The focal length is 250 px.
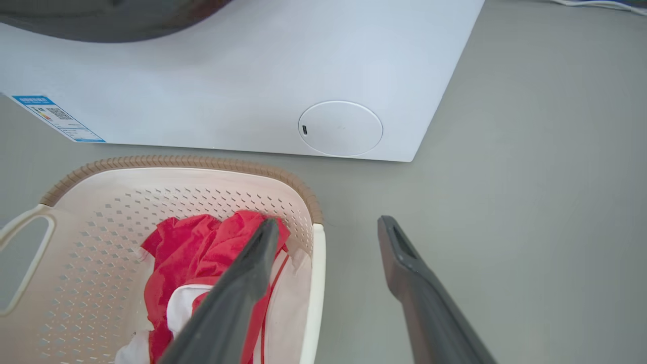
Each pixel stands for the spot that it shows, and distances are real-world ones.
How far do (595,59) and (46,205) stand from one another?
2.611ft

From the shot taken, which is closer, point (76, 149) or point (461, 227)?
point (461, 227)

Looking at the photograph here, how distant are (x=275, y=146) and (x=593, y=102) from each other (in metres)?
0.50

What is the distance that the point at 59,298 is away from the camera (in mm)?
246

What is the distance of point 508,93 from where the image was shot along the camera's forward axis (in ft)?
1.34

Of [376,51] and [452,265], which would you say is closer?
[376,51]

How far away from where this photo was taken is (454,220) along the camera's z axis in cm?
34.0

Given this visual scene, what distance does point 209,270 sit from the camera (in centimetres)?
26.1

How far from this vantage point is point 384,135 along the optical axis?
31.6 cm

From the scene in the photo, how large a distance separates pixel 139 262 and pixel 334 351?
0.910 feet

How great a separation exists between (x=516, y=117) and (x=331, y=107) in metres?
0.31

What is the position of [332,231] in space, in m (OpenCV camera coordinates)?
(0.013, 0.069, 0.350)

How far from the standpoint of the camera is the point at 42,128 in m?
0.53

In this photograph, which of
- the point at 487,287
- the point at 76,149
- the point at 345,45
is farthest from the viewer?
the point at 76,149

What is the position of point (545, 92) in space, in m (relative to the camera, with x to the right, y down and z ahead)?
(0.363, -0.146, 0.403)

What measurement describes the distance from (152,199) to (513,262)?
0.45 m

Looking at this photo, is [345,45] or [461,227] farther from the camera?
[461,227]

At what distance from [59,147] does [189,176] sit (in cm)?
46.5

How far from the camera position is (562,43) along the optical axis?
0.43m

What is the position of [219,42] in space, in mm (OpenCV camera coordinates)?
(-93, -125, 224)

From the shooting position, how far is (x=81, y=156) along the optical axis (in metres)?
0.48

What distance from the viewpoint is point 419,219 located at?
0.35m

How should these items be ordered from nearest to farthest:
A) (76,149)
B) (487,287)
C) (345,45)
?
1. (345,45)
2. (487,287)
3. (76,149)
